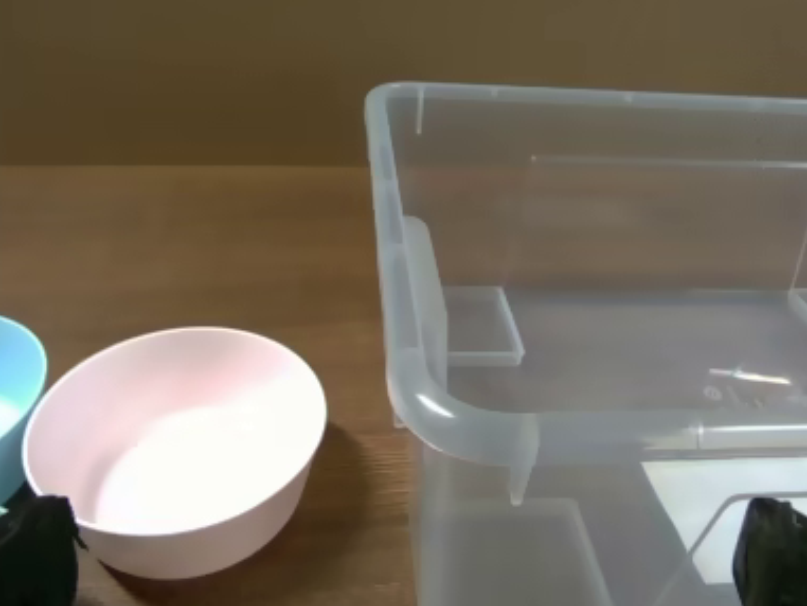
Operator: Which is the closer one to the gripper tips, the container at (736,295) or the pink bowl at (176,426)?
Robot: pink bowl
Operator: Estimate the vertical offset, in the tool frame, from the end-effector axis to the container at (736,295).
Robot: down by 5.4 inches
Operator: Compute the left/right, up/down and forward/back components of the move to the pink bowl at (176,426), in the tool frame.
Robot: left by 4.4 inches / down by 5.2 inches / forward by 7.7 inches
